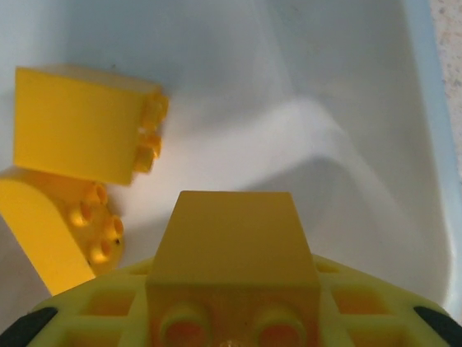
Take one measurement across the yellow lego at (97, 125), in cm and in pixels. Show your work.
Actual span: about 4.6 cm
Opposite edges: (16, 111), (158, 136)
Apparent span = sqrt((158 - 16)^2 + (136 - 111)^2) = 144 px
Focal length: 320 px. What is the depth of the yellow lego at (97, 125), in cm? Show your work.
Distance from the camera = focal length * actual span / apparent span = 320 * 4.6 / 144 = 10.2 cm
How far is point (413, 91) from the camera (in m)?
0.073
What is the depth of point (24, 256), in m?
0.138
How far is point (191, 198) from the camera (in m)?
0.086
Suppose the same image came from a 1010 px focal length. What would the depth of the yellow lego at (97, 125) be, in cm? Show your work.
Distance from the camera = focal length * actual span / apparent span = 1010 * 4.6 / 144 = 32.3 cm
